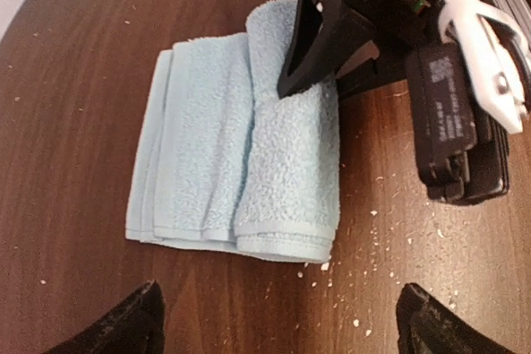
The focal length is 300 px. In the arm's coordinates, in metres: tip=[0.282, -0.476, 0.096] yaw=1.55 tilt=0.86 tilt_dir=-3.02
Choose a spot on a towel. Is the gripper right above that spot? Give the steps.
Towel: pixel (236, 174)
Going straight down, the gripper lands at: (302, 292)
Gap right in the picture ≈ -0.035 m
Gap up in the picture ≈ 0.069 m
Picture right, in the arm's axes = (cos(yaw), sin(yaw)) = (cos(1.55), sin(1.55)) = (0.021, 1.000)
Picture up, in the arm's axes = (-sin(yaw), cos(yaw)) = (-1.000, 0.021)
Move = gap right * picture right + gap up * picture up = -0.035 * (0.021, 1.000) + 0.069 * (-1.000, 0.021) = (-0.070, -0.034) m
New position = tip + move = (0.282, -0.476) + (-0.070, -0.034) = (0.212, -0.510) m
Distance to move = sqrt((-0.070)^2 + (-0.034)^2) = 0.078 m
Lined up (within 0.02 m)? 0.078 >= 0.02, so no
